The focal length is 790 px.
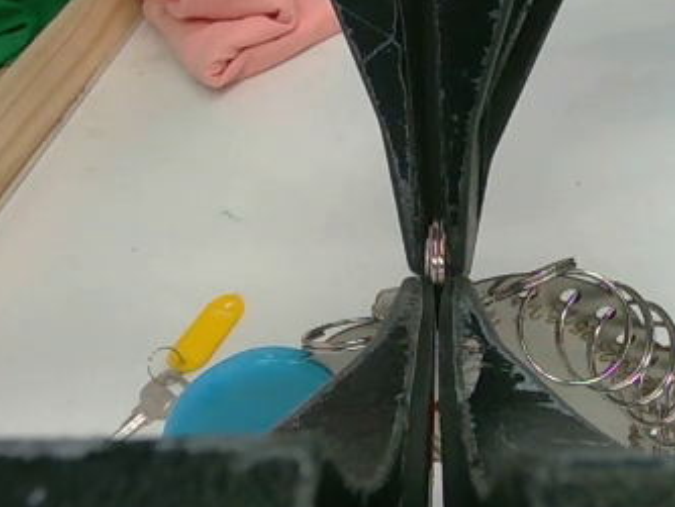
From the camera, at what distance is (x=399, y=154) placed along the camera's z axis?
152 millimetres

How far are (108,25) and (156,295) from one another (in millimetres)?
328

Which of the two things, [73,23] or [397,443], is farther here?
[73,23]

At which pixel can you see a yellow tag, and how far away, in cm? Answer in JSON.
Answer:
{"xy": [201, 334], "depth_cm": 39.9}

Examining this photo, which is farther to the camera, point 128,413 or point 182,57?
point 182,57

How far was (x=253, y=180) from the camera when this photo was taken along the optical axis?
48.6cm

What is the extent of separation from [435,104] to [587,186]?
0.274 metres

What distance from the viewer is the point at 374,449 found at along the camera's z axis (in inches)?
2.93

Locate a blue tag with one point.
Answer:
(247, 394)

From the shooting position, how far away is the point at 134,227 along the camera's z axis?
488mm

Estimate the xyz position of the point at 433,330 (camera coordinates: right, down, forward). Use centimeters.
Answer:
(1.4, 1.1, 11.4)

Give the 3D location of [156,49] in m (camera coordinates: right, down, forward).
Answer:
(-0.147, -0.168, 0.660)

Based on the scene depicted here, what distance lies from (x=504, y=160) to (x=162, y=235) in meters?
0.201

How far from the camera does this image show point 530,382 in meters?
0.093

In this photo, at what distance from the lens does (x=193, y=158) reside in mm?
524

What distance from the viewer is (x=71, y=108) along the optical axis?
0.619 m

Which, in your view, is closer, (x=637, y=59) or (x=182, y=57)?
(x=637, y=59)

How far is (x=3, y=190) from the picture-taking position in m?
0.552

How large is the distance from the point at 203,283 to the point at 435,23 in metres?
0.319

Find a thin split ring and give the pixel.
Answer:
(435,253)
